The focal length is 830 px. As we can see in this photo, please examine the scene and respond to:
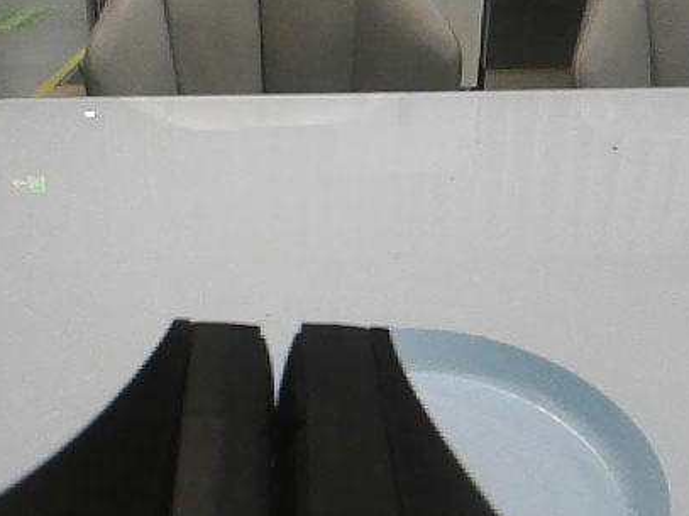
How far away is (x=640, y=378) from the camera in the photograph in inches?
17.54

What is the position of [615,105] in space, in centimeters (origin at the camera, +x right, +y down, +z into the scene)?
(27.9, -15.9, 87.9)

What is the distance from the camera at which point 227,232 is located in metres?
0.60

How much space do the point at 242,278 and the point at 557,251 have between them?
0.702 feet

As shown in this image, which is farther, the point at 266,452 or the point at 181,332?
the point at 181,332

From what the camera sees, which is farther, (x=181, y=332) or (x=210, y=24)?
(x=210, y=24)

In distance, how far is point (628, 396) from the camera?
0.43 meters

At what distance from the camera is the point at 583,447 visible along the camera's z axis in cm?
39.6

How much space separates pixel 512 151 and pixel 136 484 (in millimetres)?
707

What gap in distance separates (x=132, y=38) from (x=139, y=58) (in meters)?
0.03

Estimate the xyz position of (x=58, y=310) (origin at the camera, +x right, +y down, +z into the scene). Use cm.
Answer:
(-17.3, 3.2, 49.6)

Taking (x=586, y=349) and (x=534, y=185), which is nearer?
(x=586, y=349)

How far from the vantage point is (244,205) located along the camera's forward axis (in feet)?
2.10

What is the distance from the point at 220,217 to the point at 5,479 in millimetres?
291

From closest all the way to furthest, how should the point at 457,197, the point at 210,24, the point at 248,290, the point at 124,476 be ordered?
the point at 124,476, the point at 248,290, the point at 457,197, the point at 210,24

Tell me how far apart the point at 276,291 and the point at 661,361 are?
8.61 inches

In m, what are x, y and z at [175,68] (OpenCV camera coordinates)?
(-0.225, -0.252, 1.077)

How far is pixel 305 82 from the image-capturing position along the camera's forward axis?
1.13 metres

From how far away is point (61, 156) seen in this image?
0.74 metres

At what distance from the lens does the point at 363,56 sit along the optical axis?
1.10m

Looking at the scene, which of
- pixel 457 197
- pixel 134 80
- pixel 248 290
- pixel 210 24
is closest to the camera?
pixel 248 290

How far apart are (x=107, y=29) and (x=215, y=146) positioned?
14.26 inches

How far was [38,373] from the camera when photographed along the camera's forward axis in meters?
0.44
